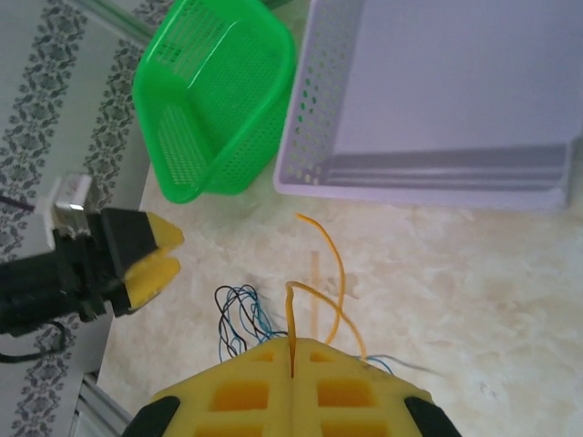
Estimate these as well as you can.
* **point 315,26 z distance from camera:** 15.7 inches
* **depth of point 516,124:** 12.3 inches
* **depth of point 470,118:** 13.3 inches
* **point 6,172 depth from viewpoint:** 24.6 inches
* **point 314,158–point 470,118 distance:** 6.4 inches
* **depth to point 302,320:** 16.3 inches
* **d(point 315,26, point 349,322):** 12.9 inches
